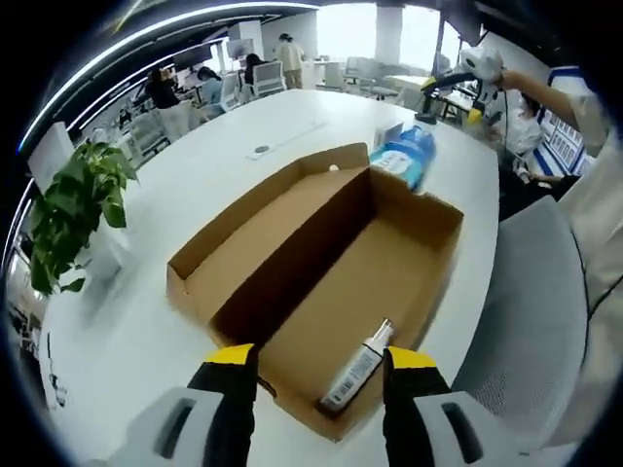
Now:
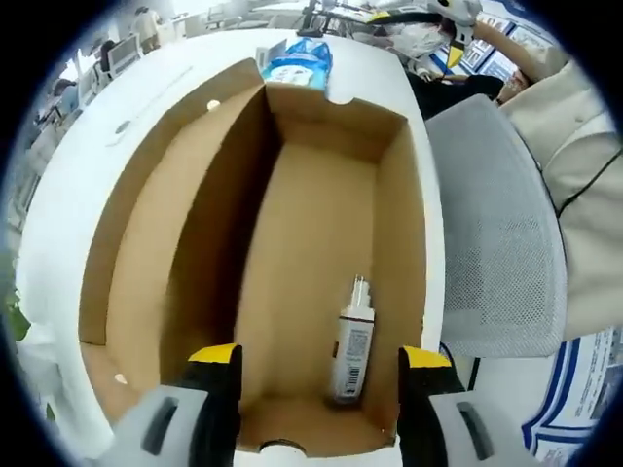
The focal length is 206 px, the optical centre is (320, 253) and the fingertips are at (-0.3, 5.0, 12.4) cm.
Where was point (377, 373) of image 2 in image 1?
[365, 393]
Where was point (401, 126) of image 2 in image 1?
[458, 222]
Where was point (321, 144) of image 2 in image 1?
[400, 224]
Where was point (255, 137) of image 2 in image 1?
[353, 205]
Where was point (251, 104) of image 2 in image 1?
[355, 180]
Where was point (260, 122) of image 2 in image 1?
[360, 194]
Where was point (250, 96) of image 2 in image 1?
[356, 174]
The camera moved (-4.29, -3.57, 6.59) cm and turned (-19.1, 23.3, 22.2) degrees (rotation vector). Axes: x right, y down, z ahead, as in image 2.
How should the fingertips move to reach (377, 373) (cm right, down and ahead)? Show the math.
Match in image 1: (365, 393)
Lens distortion: noticeable, but triangulation still works here
With the camera's turn undone = (365, 393) rotated by (19.1, -23.3, -22.2) degrees = (311, 299)
Disparity in y = 299 - 373 = -74 px
Pixels from centre = 299 - 253 = 46 px
Depth = (focal length × move down - pixels from centre × move ahead) / disparity = (206 × (-3.57) - 46 × 6.59) / (-74) = (-735.42 - 303.14) / (-74) = -1038.56 / (-74) = 14.0 cm
Right of the camera ≈ 4.5 cm
Down from the camera ≈ 9.5 cm
From the fingertips = (right, down, depth) - fingertips = (4.5, 9.5, 14.0) - (-0.3, 5.0, 12.4) = (4.8, 4.5, 1.6) cm
Between the fingers? no
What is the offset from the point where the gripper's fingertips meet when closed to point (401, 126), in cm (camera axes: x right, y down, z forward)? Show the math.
Match in image 1: (458, 222)
Lens distortion: too large to triangulate
Depth ≈ 17.7 cm
Right of the camera ≈ 8.6 cm
Down from the camera ≈ -13.6 cm
From the fingertips = (right, down, depth) - fingertips = (8.6, -13.6, 17.7) - (-0.3, 5.0, 12.4) = (8.9, -18.6, 5.3) cm
Between the fingers? no
